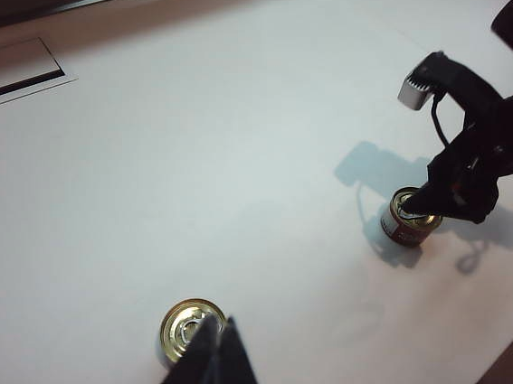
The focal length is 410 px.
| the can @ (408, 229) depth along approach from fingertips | 28.0cm |
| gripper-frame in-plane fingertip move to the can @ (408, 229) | Right: 16.1cm, down: 18.4cm |
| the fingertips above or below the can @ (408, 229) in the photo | Below |
